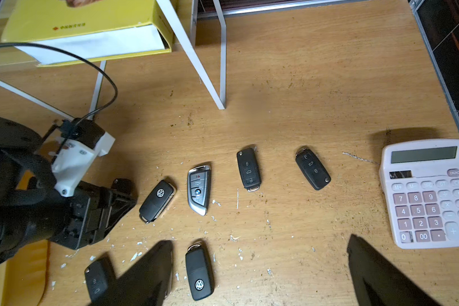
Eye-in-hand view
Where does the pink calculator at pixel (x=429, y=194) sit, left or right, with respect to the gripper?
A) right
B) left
A) right

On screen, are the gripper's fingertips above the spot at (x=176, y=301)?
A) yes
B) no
A) yes

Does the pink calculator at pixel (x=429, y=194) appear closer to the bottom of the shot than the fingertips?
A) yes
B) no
B) no

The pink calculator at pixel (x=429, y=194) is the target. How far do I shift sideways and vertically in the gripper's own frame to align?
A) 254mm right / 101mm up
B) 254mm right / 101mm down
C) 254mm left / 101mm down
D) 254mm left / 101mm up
B) 254mm right / 101mm down

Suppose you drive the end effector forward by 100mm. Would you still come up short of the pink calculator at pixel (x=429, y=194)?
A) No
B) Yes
B) Yes

